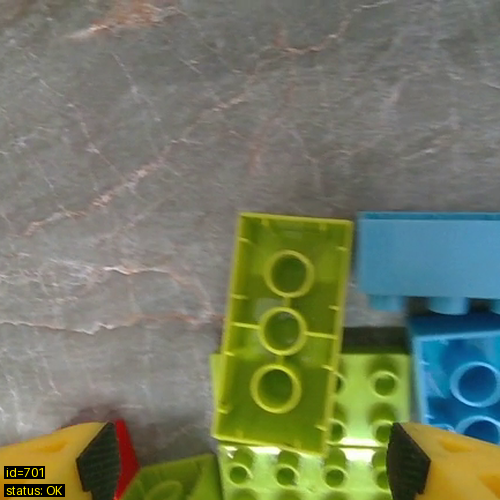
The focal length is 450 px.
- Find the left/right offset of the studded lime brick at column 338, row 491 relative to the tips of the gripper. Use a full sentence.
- Taken left-right from the claw, the studded lime brick at column 338, row 491 is located 1.1 in right.
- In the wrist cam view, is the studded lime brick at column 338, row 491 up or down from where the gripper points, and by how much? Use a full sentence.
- To line the gripper up with the studded lime brick at column 338, row 491 in its own frame, it must move 2.3 in down.
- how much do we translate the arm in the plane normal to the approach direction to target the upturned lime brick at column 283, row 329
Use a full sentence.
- Before approaching the upturned lime brick at column 283, row 329, the arm must first move 0.4 in right and 0.1 in up.
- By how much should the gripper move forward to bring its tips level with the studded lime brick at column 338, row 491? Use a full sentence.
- The approach depth from the fingertips to the studded lime brick at column 338, row 491 is about 1.4 in.
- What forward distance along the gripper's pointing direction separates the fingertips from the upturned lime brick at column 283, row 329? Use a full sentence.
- The forward distance from the fingertips along the gripper's axis to the upturned lime brick at column 283, row 329 is 1.6 in.
